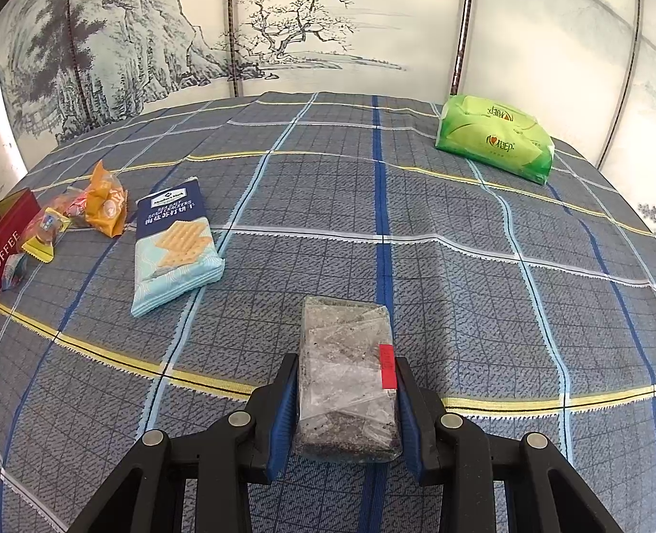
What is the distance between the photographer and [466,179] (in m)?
0.252

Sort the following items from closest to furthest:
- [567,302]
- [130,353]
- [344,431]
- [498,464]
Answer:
1. [498,464]
2. [344,431]
3. [130,353]
4. [567,302]

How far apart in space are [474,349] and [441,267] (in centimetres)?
5.7

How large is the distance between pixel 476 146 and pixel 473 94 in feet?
1.270

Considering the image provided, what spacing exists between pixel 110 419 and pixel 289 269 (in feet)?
0.434

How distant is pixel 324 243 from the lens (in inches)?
7.28

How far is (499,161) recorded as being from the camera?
0.877ft

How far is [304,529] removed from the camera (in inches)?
3.06

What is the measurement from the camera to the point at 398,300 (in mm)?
153

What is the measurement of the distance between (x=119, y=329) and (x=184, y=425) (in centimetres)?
7.6

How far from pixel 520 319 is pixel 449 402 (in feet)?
0.238

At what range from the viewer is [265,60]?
537mm

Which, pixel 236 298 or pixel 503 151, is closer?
pixel 236 298

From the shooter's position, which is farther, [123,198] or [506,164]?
[506,164]

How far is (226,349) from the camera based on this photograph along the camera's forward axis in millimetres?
134

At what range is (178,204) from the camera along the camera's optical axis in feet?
0.641

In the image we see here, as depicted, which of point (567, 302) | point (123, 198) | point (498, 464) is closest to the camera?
point (498, 464)

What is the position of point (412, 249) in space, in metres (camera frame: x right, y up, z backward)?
(0.053, 0.011, -0.181)

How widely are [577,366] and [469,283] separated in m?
0.087

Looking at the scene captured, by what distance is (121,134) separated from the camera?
0.414 metres

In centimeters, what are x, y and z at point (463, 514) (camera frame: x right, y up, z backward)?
(2.7, -5.0, -3.9)

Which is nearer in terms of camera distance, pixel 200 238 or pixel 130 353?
pixel 130 353

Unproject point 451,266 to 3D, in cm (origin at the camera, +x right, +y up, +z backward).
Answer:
(7.6, 0.0, -17.1)
